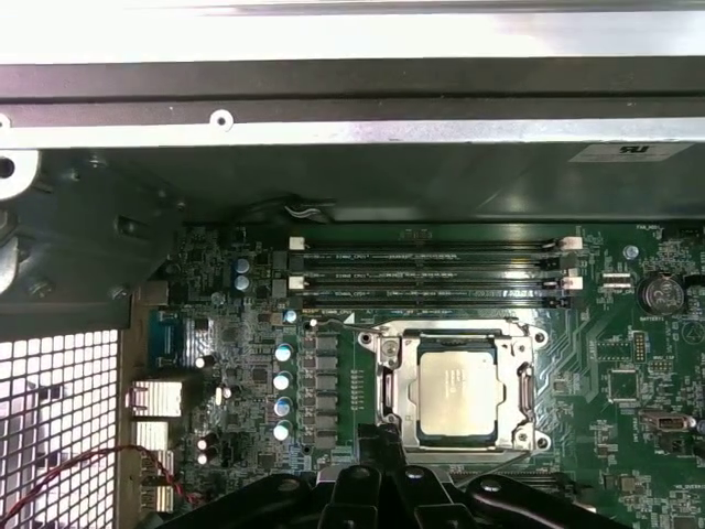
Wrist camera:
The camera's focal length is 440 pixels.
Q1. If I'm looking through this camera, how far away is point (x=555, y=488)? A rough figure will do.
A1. Roughly 23 cm.

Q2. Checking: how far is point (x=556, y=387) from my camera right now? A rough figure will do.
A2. Roughly 23 cm.

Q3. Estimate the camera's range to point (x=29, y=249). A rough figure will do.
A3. Roughly 11 cm.

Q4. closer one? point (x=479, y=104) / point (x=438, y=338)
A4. Point (x=479, y=104).

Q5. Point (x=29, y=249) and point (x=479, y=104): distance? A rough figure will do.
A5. Roughly 12 cm.

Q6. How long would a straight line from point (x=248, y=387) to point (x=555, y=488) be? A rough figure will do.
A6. Roughly 17 cm.

